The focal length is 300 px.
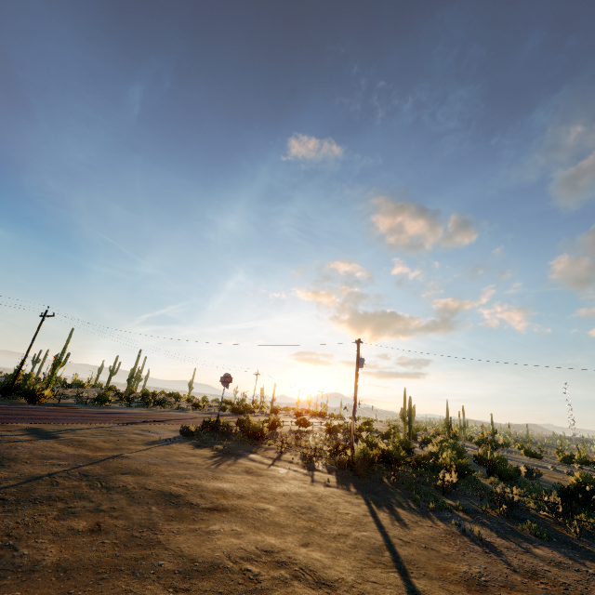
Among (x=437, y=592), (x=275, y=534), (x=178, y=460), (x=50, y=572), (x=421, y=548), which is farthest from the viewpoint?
(x=178, y=460)

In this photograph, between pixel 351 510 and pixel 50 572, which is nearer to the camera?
pixel 50 572

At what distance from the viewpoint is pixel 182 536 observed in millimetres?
7059

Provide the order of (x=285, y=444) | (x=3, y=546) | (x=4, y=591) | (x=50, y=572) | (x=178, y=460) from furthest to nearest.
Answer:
(x=285, y=444)
(x=178, y=460)
(x=3, y=546)
(x=50, y=572)
(x=4, y=591)

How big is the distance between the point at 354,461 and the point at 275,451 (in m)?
5.59

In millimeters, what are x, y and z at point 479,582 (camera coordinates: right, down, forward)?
(4334, 6794, 7094)

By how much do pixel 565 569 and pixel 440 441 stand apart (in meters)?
37.5

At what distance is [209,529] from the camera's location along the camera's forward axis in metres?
7.61

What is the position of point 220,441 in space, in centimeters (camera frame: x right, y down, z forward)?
(-543, 1018, 2108)

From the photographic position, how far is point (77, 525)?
6.84 meters

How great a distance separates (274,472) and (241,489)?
3814 mm

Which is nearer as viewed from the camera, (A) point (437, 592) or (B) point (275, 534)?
(A) point (437, 592)

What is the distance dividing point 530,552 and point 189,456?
548 inches

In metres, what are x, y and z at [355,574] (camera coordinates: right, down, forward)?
(1.29, 6.14, 6.61)

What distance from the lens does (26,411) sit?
67.3 feet

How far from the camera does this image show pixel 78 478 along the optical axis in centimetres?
970

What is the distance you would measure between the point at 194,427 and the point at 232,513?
17.7m

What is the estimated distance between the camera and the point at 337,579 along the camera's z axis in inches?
246

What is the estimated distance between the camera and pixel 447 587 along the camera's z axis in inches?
264

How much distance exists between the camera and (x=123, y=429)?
19.1 metres

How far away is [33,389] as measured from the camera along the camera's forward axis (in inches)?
1015

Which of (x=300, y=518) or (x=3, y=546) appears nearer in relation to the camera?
(x=3, y=546)

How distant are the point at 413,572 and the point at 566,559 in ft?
21.2
